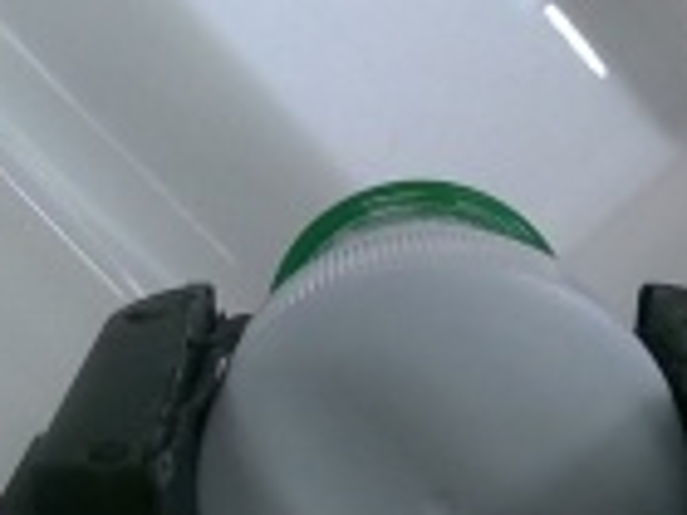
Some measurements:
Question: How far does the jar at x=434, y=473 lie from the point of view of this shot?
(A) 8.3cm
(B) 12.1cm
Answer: (A) 8.3cm

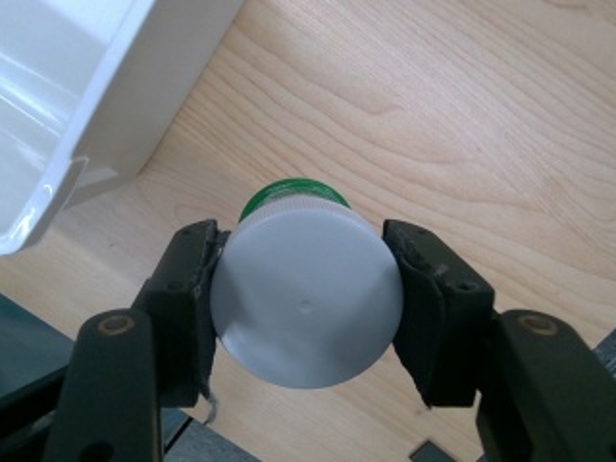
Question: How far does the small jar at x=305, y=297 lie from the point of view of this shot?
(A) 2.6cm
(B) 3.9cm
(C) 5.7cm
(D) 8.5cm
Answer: (D) 8.5cm

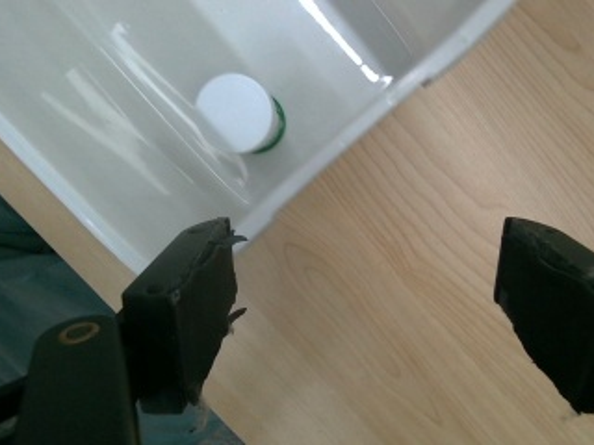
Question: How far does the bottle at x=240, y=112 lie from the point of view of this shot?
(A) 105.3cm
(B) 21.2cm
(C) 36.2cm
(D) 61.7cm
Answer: (B) 21.2cm

